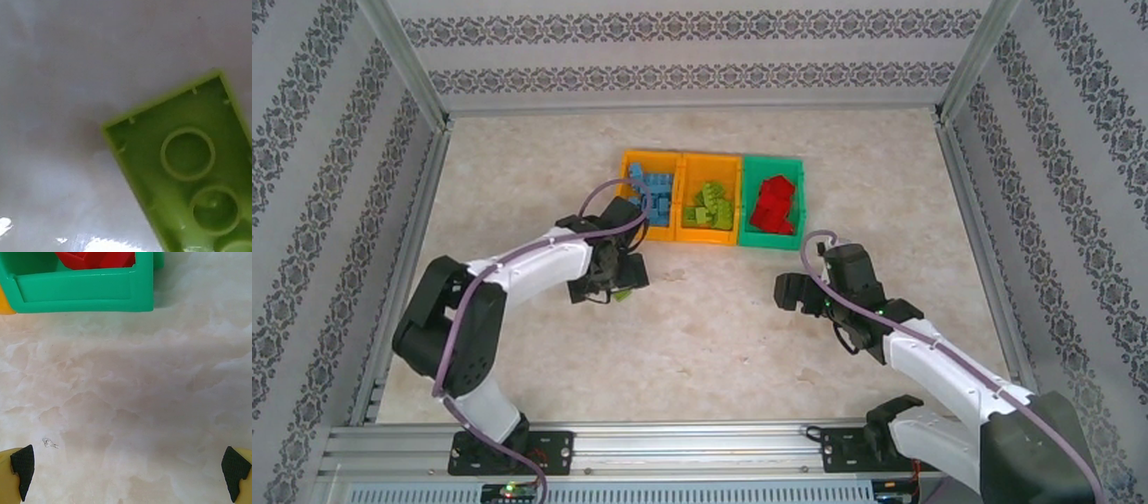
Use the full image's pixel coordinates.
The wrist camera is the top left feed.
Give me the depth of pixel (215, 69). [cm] 10.9
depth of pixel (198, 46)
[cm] 10.8
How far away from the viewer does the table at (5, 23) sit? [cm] 11.3
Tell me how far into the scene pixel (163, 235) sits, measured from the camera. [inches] 4.6
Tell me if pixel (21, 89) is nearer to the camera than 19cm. yes
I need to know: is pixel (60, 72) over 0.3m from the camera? no
